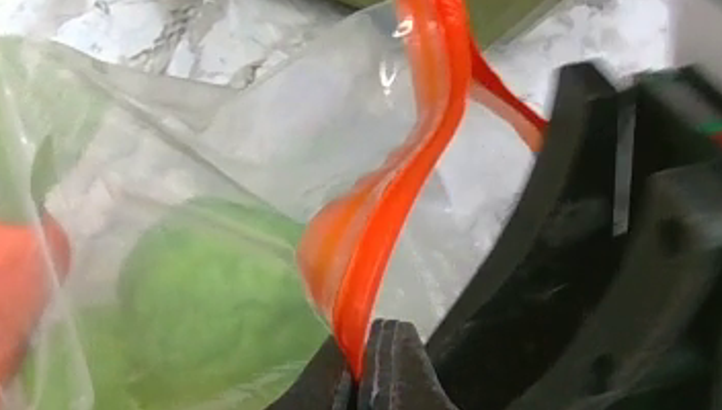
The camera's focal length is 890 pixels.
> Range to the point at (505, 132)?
21.4 in
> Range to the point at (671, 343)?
6.4 in
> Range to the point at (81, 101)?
16.1 in
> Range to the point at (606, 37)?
24.9 in
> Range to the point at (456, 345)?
8.6 in
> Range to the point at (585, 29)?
24.5 in
